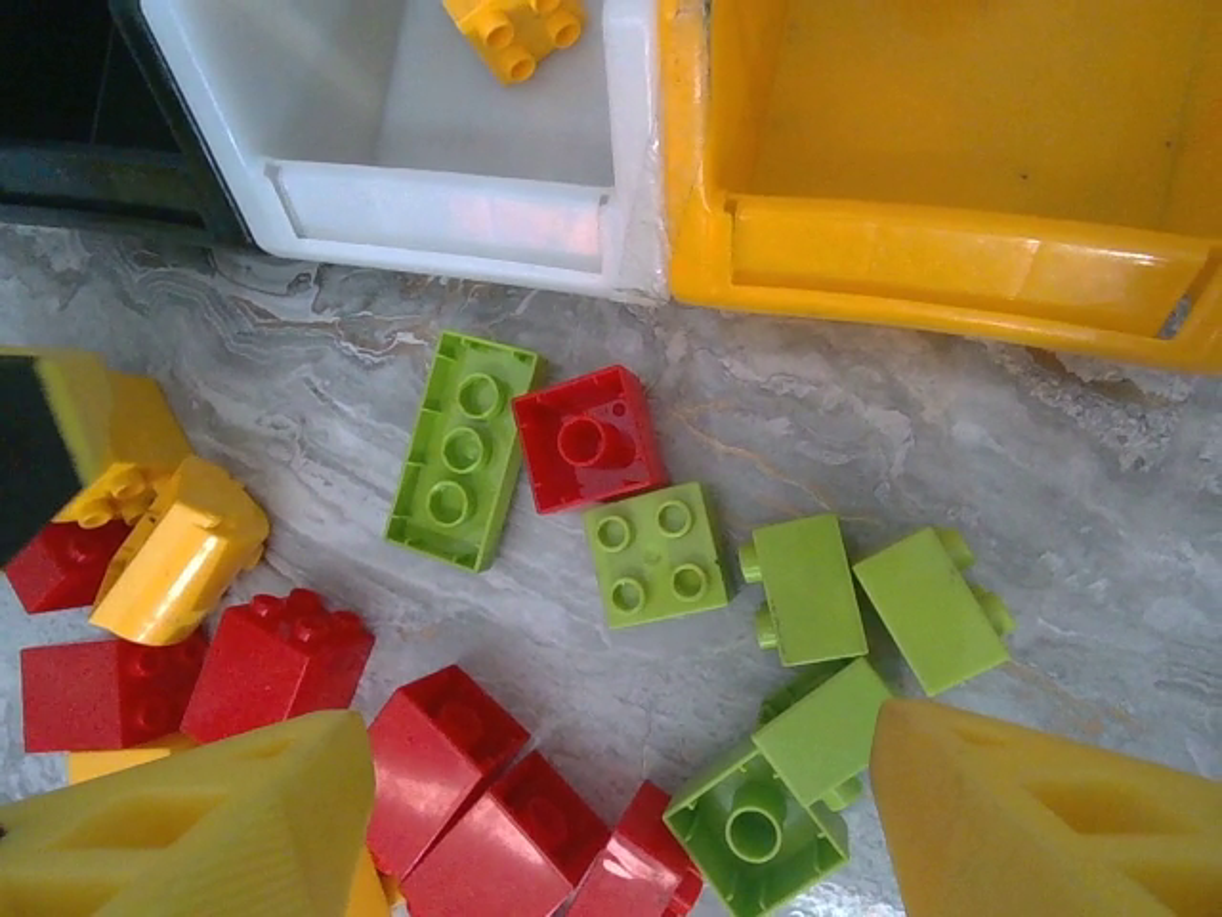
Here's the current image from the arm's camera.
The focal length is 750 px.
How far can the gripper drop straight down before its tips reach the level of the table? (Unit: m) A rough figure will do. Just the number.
0.11

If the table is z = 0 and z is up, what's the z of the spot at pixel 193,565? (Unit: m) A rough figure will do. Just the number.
0.03

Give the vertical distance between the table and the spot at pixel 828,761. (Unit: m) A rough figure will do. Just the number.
0.03

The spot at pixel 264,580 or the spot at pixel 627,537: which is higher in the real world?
spot at pixel 627,537

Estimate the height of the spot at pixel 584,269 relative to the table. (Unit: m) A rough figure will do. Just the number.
0.03

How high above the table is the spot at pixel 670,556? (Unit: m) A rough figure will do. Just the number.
0.02

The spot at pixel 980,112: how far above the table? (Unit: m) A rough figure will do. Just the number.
0.00

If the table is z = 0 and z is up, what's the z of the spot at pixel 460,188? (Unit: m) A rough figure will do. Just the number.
0.04

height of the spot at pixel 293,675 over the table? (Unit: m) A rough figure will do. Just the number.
0.03

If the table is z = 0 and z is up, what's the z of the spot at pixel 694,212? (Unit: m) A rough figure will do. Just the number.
0.05

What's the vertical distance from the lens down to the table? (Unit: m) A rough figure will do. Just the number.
0.20

